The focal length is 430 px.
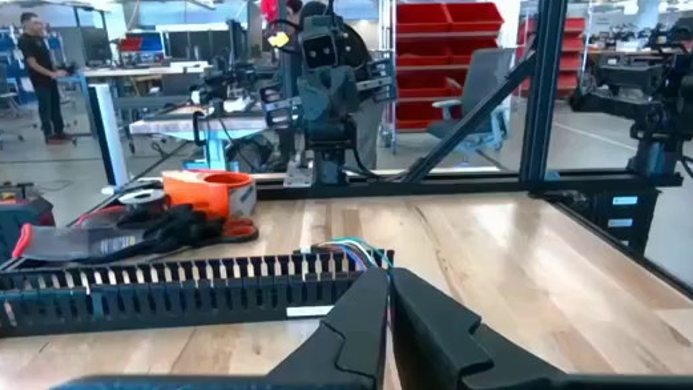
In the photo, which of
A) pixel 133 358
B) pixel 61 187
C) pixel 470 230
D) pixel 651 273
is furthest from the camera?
pixel 61 187

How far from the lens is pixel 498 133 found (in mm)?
3155

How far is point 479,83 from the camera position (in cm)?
316.1

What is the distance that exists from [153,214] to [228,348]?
33.4 centimetres

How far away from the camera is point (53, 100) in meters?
4.327

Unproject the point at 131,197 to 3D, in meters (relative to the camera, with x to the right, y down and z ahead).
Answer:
(-0.340, 0.005, 0.680)

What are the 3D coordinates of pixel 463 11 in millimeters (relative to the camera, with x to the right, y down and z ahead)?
(975, -1524, 3621)

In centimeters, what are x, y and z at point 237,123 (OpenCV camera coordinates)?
(-55.0, -36.1, 219.7)

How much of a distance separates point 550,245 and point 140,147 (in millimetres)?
3889

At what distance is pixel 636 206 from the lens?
0.768 meters

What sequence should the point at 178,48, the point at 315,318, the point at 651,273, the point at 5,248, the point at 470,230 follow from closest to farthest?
the point at 315,318
the point at 651,273
the point at 470,230
the point at 5,248
the point at 178,48

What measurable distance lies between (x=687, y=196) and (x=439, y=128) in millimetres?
1888

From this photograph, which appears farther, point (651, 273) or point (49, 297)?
point (651, 273)

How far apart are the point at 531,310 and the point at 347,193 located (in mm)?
403

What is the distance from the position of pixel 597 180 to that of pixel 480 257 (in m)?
0.378

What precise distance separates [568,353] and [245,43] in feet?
11.116

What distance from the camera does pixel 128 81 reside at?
151.45 inches

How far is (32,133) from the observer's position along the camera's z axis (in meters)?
4.903

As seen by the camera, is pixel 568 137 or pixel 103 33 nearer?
pixel 568 137

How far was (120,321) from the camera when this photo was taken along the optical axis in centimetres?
39.7

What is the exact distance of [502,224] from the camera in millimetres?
630

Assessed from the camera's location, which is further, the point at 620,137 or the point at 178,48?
the point at 178,48

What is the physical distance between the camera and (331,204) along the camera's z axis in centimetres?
72.9
